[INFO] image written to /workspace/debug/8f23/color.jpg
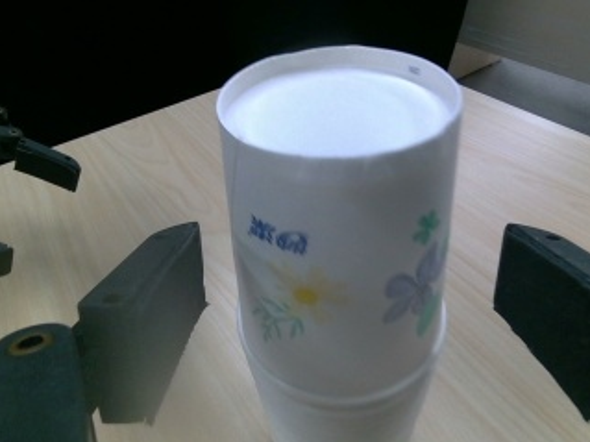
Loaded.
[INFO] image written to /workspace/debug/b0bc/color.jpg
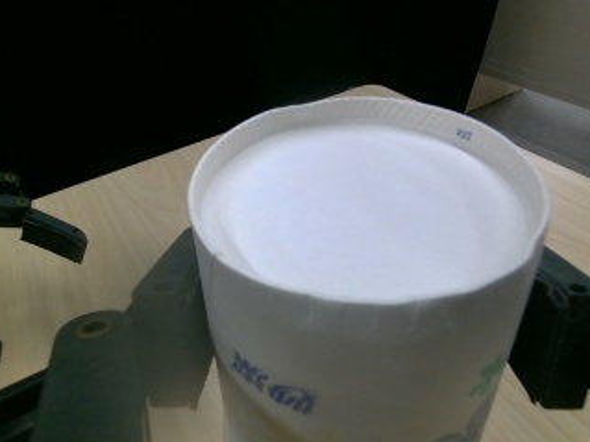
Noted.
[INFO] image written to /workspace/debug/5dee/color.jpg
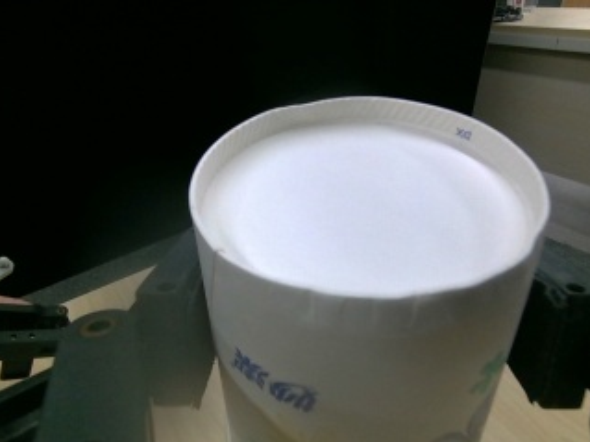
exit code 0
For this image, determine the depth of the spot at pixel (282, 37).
Roughly 75.0 cm from the viewpoint.

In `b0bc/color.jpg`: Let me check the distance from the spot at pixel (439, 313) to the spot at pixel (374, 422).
That's roughly 2.4 cm.

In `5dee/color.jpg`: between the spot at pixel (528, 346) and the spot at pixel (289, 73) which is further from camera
The spot at pixel (289, 73), by depth.

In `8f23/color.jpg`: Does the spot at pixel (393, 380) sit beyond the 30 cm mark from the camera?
nope

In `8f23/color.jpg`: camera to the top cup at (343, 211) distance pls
8.3 cm, roughly.

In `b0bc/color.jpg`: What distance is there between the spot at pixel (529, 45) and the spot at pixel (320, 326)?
Best guess: 173.9 cm.

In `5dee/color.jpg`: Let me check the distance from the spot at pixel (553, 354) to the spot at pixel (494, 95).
Best guess: 172.9 cm.

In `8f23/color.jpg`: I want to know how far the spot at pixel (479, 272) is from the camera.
27.5 cm, roughly.

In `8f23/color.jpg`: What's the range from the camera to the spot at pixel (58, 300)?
Approximately 29.0 cm.

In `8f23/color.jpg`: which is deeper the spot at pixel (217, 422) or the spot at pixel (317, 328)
The spot at pixel (217, 422) is the more distant one.

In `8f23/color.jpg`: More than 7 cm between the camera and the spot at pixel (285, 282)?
yep

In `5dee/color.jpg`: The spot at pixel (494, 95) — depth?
I'd say 154.3 cm.

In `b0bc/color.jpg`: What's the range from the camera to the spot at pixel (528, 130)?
Depth: 173.4 cm.

